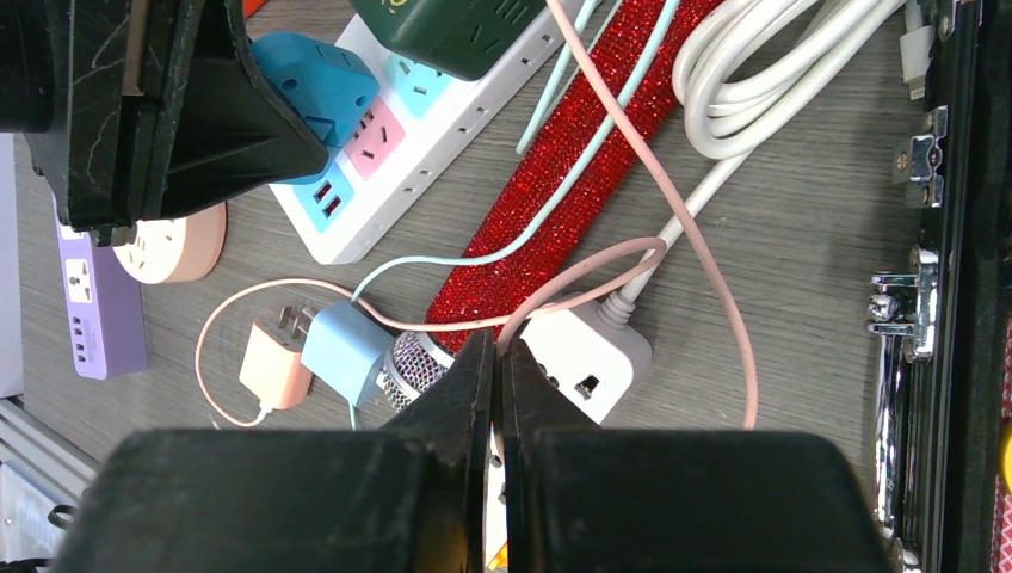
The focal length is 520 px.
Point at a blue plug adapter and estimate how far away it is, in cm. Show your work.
Pixel: (349, 340)
Opposite edges: (323, 381), (372, 321)
Apparent size = sqrt((372 - 323)^2 + (381 - 321)^2) = 77 px
True size ≈ 4.3 cm
Distance from the camera = focal length * true size / apparent size = 520 * 4.3 / 77 = 29.0 cm
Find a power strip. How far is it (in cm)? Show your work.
Pixel: (99, 287)
Opposite edges: (67, 302), (140, 292)
Apparent size = sqrt((140 - 67)^2 + (302 - 292)^2) = 74 px
True size ≈ 5.6 cm
Distance from the camera = focal length * true size / apparent size = 520 * 5.6 / 74 = 39.4 cm
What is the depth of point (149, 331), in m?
0.416
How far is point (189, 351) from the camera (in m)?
0.393
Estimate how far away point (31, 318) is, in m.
0.515
